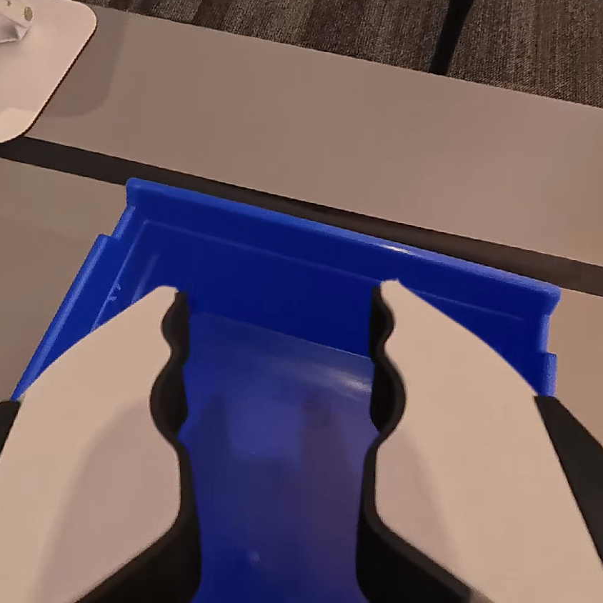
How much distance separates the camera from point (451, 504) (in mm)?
75

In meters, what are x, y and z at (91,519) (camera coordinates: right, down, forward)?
(-0.027, 0.028, 0.071)

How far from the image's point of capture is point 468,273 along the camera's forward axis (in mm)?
273

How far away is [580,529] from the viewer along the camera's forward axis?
7.2cm

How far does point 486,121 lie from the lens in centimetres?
46.5

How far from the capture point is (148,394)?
93 mm

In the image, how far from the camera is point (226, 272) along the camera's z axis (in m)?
0.321

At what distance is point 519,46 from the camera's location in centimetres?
163.5

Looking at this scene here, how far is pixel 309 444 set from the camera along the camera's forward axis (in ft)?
1.064

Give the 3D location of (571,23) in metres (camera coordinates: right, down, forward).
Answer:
(0.759, -0.778, 1.694)

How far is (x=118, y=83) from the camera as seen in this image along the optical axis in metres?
0.459
